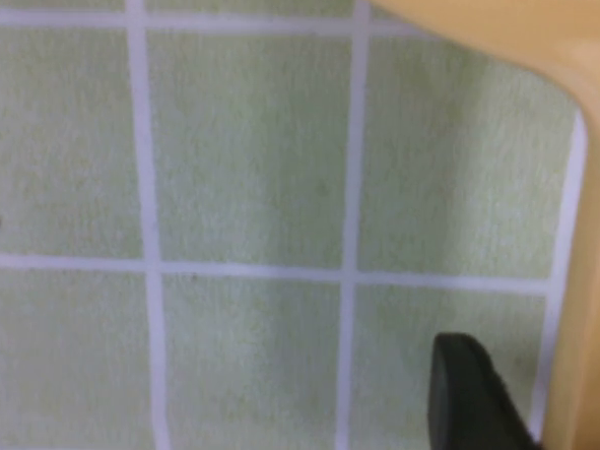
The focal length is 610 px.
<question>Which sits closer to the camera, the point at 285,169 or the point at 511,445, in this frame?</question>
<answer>point at 511,445</answer>
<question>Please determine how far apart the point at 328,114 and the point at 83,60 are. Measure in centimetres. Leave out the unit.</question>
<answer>5.0</answer>
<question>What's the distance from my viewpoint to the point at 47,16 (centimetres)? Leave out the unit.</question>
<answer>12.3</answer>
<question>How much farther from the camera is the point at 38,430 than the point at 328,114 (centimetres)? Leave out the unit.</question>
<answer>3.1</answer>
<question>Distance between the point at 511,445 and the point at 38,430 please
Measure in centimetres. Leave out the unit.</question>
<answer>12.3</answer>
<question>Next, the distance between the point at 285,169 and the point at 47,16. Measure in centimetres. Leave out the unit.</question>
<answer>5.6</answer>
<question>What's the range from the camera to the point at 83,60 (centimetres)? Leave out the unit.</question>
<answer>12.5</answer>
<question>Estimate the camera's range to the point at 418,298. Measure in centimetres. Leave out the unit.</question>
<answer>13.5</answer>
